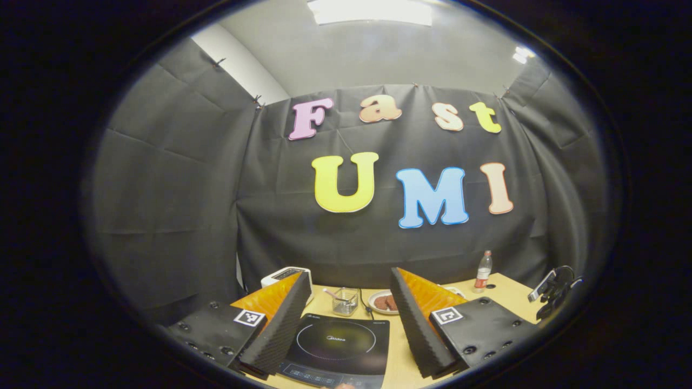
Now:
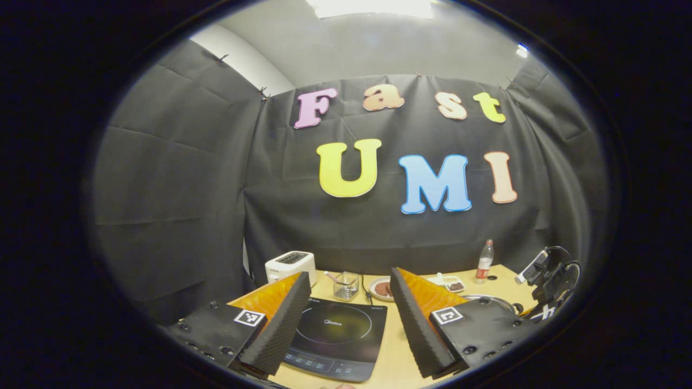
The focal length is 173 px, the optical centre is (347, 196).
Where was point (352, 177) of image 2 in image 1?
[349, 192]
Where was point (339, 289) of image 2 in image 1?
[338, 305]
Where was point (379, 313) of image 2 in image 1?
[381, 327]
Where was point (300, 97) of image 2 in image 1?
[296, 107]
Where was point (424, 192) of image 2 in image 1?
[421, 206]
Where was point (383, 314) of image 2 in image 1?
[385, 329]
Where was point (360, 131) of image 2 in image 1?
[356, 144]
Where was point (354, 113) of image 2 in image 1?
[350, 124]
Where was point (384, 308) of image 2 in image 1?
[386, 322]
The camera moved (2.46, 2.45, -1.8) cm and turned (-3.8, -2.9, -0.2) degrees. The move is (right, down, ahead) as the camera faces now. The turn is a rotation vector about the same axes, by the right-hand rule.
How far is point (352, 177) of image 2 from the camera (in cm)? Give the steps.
In image 1: (349, 192)
Lens distortion: small
With the camera's turn undone = (349, 192) rotated by (3.8, 2.9, 0.2) degrees = (358, 180)
Parallax in x = 358 - 352 = 6 px, too small to triangulate
Estimated depth ≈ 88.6 cm
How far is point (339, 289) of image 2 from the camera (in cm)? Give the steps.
In image 1: (338, 305)
Lens distortion: too large to triangulate
Estimated depth ≈ 59.4 cm
